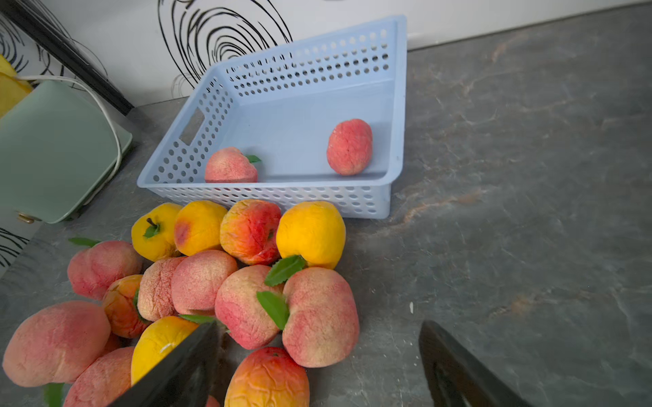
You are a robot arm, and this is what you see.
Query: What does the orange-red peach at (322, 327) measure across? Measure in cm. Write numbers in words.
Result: Six centimetres.
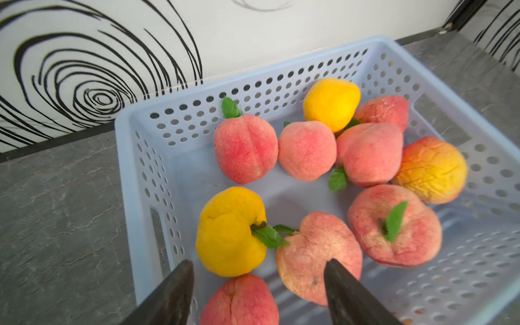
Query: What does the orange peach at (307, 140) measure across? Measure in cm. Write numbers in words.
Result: Six centimetres.
